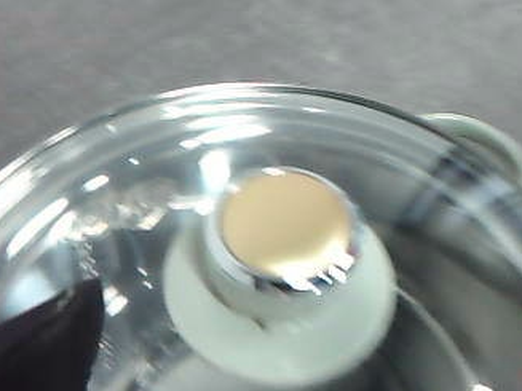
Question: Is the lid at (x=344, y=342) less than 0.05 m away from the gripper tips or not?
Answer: no

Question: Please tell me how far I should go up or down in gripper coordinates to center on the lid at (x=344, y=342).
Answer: 0.062 m down

